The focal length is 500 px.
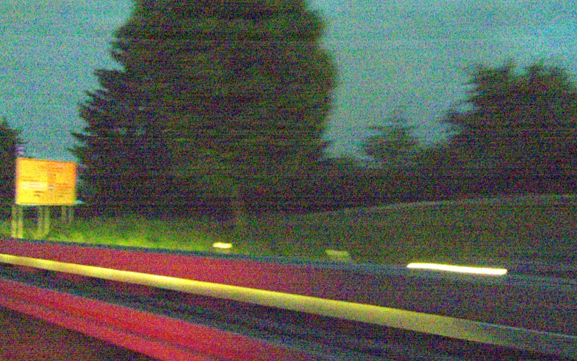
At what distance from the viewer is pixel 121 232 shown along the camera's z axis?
31355 millimetres

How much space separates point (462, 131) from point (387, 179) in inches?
866

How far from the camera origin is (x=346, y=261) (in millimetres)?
18663

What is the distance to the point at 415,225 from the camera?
19.1m

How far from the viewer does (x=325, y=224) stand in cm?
2221

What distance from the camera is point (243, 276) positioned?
14.2m

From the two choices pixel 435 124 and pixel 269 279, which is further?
pixel 435 124

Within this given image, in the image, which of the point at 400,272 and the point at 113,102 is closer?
the point at 400,272

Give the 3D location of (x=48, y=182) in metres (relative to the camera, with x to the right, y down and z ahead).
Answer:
(-17.91, 0.17, 38.50)

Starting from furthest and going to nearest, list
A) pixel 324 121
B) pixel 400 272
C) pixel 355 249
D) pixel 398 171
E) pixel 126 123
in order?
pixel 126 123, pixel 398 171, pixel 324 121, pixel 355 249, pixel 400 272

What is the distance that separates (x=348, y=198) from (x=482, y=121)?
17265mm

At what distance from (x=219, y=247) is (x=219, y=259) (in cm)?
185

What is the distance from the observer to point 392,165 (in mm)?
26191

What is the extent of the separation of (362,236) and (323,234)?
1.96m

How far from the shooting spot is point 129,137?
41048 mm

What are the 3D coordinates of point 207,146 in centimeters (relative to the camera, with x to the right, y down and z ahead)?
(-361, -146, 2303)

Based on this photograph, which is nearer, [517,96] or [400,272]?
[400,272]

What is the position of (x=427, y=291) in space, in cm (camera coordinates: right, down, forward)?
(322, 249, 1138)

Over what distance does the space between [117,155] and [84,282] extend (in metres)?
33.7

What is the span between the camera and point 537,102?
35.6 metres

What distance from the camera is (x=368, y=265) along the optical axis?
17.7m

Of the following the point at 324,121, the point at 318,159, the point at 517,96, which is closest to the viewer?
the point at 324,121

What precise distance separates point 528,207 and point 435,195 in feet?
25.2
